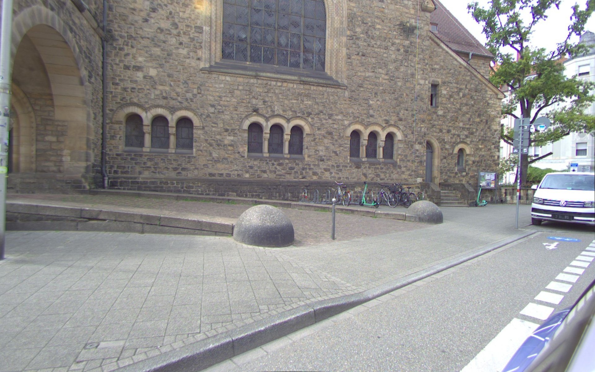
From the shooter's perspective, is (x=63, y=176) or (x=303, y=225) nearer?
(x=303, y=225)

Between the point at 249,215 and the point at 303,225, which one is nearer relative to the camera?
the point at 249,215

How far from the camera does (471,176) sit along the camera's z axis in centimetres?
1926

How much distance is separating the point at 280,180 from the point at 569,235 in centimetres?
1056

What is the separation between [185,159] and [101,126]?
138 inches

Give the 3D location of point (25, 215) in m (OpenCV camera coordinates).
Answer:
(-5.46, 0.64, 6.28)

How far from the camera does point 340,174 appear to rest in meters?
15.8

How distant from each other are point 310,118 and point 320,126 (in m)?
0.66

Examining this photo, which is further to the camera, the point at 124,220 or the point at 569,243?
the point at 569,243

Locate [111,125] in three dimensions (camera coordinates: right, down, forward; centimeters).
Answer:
(-764, -230, 1290)

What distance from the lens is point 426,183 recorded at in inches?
656

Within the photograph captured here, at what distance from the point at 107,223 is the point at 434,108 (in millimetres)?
18001

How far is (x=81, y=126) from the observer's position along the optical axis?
1114cm

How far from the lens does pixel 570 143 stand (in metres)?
43.5

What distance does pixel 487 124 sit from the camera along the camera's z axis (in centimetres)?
1957

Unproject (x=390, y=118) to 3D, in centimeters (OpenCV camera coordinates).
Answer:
(519, -332, 1654)

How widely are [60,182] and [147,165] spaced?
3194mm

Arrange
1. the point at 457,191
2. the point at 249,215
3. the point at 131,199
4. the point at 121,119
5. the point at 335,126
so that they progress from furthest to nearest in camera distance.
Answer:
the point at 457,191 > the point at 335,126 > the point at 121,119 > the point at 131,199 > the point at 249,215

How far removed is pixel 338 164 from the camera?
15.7 meters

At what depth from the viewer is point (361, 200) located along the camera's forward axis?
15231 millimetres

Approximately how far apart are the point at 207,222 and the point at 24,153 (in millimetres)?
8802

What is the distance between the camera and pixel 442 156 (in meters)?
18.7

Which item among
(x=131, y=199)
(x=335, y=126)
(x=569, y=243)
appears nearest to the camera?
(x=569, y=243)
